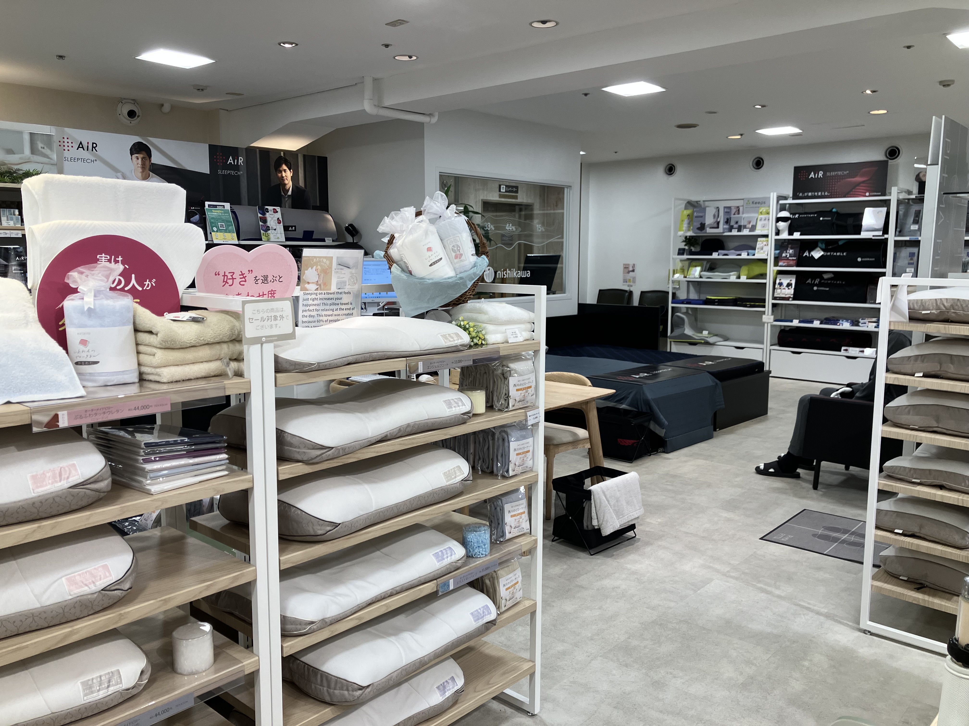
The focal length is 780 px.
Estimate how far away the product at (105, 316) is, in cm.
148.2
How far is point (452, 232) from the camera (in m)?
2.225
